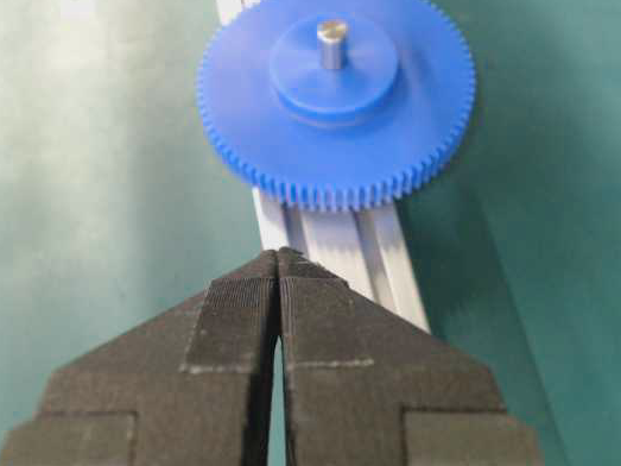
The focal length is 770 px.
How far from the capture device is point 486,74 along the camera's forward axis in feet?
1.30

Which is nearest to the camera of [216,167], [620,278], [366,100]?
[366,100]

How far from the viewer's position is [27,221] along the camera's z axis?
0.37 m

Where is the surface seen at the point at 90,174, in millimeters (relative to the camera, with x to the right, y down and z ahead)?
(-109, -29, 383)

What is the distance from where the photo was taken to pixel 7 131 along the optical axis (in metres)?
0.40

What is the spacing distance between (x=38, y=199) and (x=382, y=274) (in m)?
0.17

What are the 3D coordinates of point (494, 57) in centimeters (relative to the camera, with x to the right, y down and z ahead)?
(9.5, -9.0, 40.2)

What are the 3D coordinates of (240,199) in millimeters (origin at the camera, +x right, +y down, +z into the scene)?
(-34, -16, 370)

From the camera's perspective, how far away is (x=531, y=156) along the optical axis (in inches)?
14.66

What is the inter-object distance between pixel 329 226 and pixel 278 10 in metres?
0.10

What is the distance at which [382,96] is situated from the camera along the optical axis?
1.020 feet

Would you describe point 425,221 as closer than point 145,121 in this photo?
Yes

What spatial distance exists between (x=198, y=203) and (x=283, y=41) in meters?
0.09

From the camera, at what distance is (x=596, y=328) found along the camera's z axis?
329 millimetres

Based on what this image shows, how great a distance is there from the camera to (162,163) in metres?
0.38

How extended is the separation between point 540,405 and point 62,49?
0.31 meters

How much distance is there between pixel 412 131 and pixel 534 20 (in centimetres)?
14.6

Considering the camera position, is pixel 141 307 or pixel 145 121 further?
pixel 145 121

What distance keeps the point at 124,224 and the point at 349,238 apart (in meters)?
0.11

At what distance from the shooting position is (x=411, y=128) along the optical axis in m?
0.31

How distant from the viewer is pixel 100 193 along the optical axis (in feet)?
1.24

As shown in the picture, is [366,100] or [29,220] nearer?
[366,100]

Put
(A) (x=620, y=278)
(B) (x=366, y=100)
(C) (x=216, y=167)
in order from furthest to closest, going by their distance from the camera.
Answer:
(C) (x=216, y=167)
(A) (x=620, y=278)
(B) (x=366, y=100)
